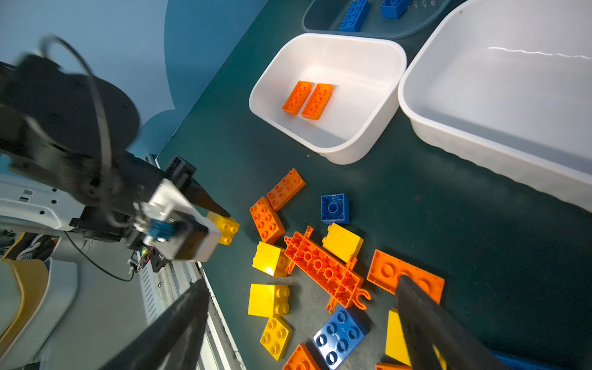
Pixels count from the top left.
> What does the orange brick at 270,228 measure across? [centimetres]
3.6 centimetres.
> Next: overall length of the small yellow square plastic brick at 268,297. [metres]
0.048 metres.
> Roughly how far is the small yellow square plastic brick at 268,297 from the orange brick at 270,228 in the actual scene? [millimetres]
84 millimetres.
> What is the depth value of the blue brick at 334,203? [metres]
0.266 metres.
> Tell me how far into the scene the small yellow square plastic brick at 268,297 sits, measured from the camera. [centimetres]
25.3 centimetres.
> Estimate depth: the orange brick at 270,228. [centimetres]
30.5 centimetres.
